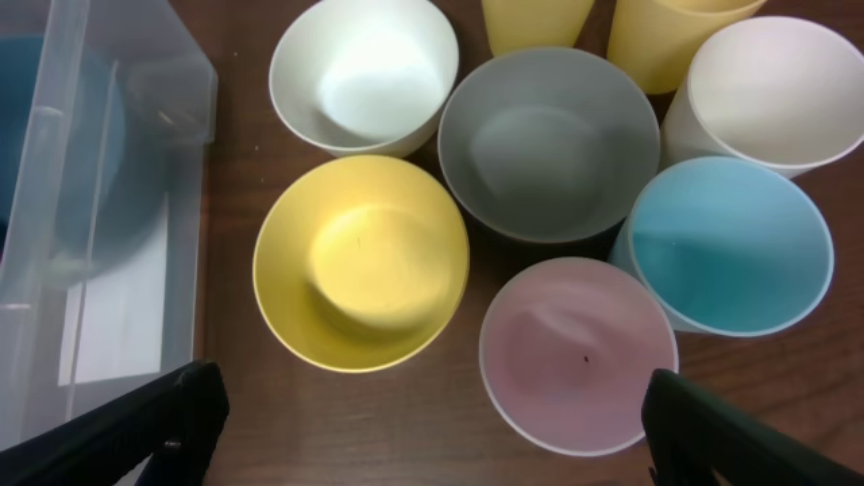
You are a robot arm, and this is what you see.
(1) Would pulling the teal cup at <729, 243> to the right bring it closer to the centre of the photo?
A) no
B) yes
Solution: A
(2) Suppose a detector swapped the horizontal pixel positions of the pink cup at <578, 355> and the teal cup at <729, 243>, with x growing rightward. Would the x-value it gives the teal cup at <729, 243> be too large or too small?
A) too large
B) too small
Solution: B
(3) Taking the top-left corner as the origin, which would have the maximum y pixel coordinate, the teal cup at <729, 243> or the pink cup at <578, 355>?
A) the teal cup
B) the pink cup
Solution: B
